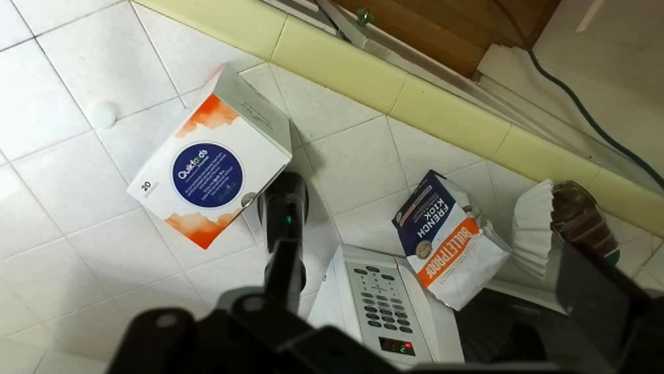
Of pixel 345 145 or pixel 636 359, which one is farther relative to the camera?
pixel 345 145

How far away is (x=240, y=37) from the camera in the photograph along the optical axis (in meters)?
0.513

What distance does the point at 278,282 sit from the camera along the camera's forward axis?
128 mm

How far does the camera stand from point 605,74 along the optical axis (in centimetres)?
95.2

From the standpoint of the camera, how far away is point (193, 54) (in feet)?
1.681

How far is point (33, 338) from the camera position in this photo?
65.2 cm

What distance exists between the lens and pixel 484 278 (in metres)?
0.505

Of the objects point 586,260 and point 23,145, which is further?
point 23,145

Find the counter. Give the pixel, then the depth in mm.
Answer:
(52,189), 558 mm

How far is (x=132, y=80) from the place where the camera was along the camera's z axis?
515 millimetres

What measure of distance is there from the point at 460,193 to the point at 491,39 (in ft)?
3.759

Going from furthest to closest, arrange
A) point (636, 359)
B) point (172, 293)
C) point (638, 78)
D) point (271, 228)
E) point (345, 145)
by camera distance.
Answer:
point (638, 78)
point (172, 293)
point (345, 145)
point (271, 228)
point (636, 359)

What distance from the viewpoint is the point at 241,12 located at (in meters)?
0.502

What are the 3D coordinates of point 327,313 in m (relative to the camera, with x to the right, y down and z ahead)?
(-0.006, 0.158, 0.595)

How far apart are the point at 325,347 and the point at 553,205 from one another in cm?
57.8

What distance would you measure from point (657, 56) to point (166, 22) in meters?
0.796

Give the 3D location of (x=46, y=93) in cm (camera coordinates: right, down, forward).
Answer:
(-29.7, -9.6, 50.8)

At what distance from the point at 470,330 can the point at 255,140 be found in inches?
16.09
